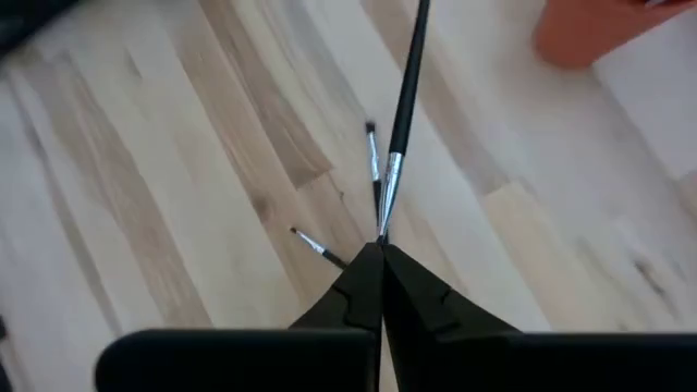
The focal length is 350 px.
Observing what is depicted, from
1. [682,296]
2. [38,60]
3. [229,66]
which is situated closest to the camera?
[682,296]

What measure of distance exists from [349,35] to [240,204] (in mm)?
183

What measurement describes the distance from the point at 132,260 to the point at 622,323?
43.3 cm

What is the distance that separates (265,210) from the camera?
325 mm

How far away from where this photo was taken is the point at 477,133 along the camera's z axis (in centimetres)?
29.5

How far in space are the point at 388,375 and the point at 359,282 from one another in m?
0.261

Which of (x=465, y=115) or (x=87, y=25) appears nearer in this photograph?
(x=465, y=115)

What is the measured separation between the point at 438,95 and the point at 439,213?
0.101 m

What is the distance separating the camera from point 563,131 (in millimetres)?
283

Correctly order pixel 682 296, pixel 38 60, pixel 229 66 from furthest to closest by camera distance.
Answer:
pixel 38 60, pixel 229 66, pixel 682 296

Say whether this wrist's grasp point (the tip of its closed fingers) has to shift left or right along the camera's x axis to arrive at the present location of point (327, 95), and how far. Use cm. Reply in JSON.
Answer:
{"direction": "left", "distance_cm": 2.9}

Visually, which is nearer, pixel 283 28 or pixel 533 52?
pixel 533 52

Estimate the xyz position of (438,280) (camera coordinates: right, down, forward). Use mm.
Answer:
(20, 19, 80)

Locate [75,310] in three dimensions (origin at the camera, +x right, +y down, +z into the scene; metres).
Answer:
(-0.277, 0.116, 0.357)

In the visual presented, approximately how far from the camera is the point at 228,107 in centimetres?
33.6

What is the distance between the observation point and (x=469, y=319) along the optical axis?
0.062 meters

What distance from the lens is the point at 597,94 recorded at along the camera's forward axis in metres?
0.280

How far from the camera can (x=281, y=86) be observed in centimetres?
32.7

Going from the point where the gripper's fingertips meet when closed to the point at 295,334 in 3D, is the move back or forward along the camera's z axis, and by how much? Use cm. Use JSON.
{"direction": "back", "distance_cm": 7.3}

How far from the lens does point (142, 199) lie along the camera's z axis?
13.71 inches

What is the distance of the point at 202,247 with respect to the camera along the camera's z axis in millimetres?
335

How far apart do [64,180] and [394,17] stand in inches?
14.50

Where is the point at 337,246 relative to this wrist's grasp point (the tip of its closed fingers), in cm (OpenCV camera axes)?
(-2.0, 2.5, 20.3)

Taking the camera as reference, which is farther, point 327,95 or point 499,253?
point 327,95

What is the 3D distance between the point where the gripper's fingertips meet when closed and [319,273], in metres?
0.214

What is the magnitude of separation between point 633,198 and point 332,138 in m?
0.245

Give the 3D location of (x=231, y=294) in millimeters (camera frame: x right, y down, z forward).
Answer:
(-108, 91, 328)
